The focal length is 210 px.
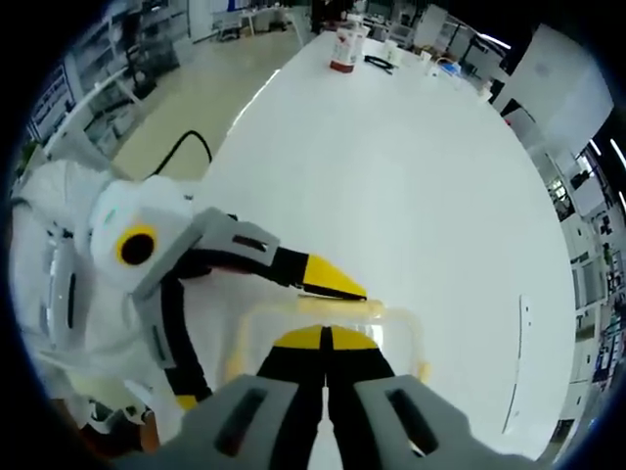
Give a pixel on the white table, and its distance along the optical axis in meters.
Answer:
(421,196), 0.274 meters

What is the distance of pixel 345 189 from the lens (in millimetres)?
256

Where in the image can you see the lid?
(328, 313)

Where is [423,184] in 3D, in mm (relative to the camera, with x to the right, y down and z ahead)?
(152, -83, 285)

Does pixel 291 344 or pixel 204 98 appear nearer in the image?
pixel 291 344

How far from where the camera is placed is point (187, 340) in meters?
0.108

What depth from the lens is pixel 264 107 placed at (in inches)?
12.35

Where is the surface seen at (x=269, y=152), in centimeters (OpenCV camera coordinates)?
(-7.7, -12.1, 26.6)

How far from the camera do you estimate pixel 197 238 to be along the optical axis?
0.119m

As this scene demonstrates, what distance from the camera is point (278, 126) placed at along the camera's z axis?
11.48 inches

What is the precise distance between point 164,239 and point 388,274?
0.685ft

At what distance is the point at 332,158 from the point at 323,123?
0.087m

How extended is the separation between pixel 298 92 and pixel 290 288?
15.21 inches

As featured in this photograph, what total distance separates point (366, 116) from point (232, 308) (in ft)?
1.263

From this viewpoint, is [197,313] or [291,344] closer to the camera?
[291,344]

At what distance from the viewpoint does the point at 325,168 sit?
266 millimetres

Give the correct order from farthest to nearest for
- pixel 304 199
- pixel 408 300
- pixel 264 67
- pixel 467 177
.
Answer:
pixel 264 67
pixel 467 177
pixel 304 199
pixel 408 300

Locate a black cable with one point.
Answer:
(187, 133)

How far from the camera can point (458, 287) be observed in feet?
0.735

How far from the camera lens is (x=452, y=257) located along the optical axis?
9.49 inches
